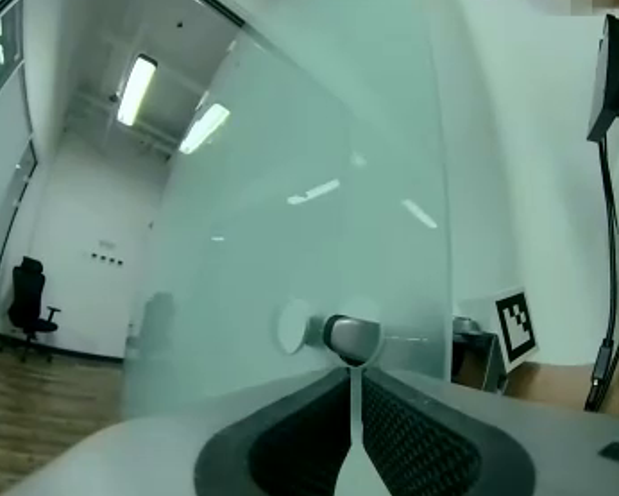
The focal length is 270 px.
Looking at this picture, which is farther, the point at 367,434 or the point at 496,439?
the point at 367,434

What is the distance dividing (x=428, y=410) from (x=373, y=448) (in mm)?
42

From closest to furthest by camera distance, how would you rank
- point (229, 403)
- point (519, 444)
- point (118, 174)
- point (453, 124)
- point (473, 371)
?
1. point (519, 444)
2. point (229, 403)
3. point (473, 371)
4. point (453, 124)
5. point (118, 174)

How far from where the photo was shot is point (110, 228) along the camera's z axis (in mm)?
3346

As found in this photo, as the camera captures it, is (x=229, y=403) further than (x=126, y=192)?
No

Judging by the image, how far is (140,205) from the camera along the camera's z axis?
364.1 centimetres

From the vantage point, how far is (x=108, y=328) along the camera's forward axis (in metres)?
3.232

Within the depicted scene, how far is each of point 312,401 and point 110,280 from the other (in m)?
4.226

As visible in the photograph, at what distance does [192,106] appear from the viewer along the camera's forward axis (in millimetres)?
3130

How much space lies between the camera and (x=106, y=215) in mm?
3306

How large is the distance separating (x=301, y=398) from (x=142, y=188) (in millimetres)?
4402

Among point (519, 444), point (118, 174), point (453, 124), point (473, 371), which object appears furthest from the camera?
point (118, 174)

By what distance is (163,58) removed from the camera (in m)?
2.507

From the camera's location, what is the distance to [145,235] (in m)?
3.691

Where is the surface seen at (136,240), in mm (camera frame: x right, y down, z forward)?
(-2442, -85, 3602)

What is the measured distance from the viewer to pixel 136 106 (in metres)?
2.367

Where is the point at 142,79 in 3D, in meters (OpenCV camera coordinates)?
(-1.553, -1.474, 2.056)

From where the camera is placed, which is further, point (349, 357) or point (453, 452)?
point (349, 357)

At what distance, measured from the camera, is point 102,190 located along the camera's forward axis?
128.43 inches

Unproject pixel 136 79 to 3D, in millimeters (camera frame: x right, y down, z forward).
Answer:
(-1605, -1476, 2046)

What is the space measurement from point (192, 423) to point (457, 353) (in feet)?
0.656

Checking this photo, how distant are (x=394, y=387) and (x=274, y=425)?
4.3 cm

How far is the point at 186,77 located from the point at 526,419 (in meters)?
3.665
